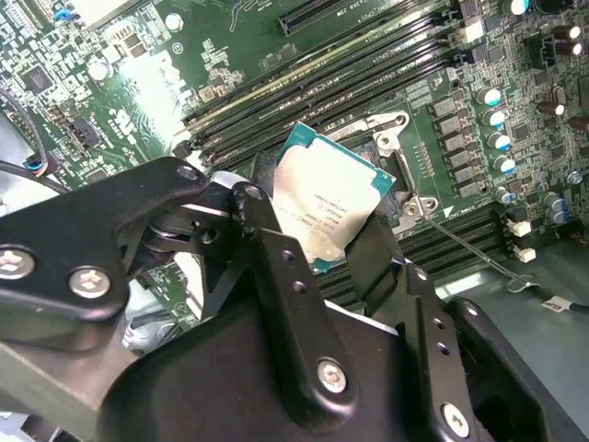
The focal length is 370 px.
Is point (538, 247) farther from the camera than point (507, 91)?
Yes
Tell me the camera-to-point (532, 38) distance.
0.178 m
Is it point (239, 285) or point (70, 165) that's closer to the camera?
Point (239, 285)
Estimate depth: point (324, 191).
0.142 m
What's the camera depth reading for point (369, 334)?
0.087 m
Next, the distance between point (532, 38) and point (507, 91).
0.026 m
